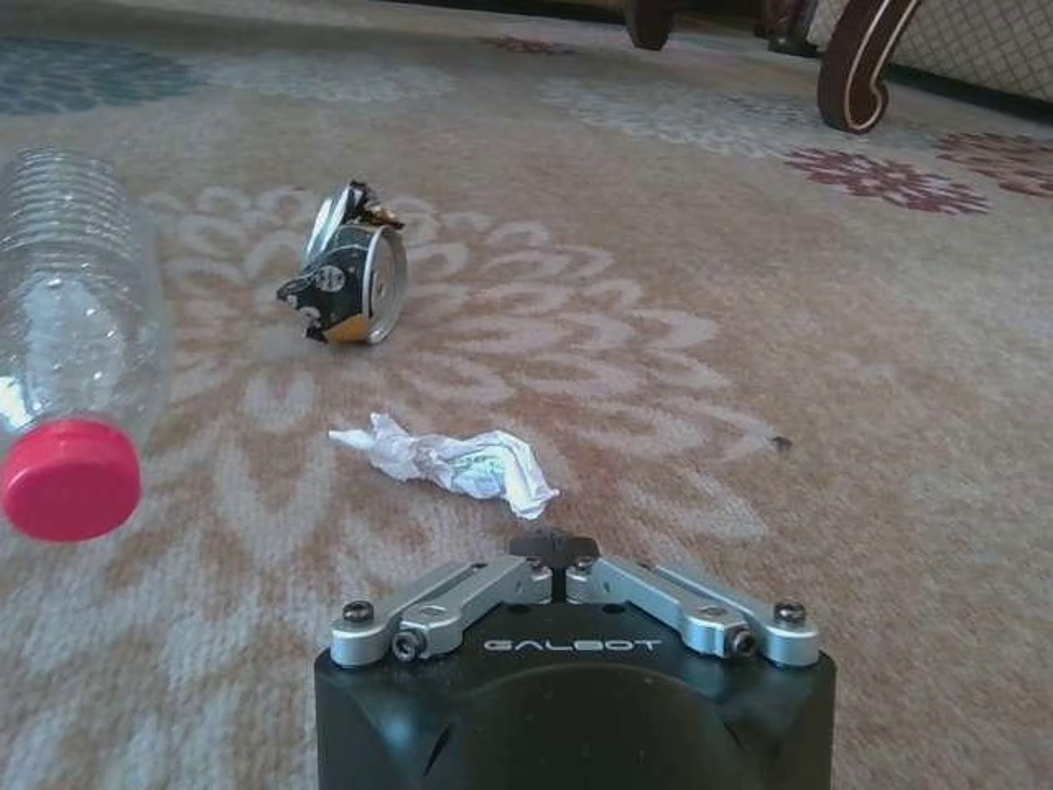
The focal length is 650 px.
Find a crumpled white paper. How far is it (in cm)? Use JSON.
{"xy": [448, 463], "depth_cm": 23.2}
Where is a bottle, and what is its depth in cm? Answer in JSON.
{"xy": [76, 329], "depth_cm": 20.0}
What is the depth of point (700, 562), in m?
0.219
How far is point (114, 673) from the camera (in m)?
0.164
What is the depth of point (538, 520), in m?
0.225
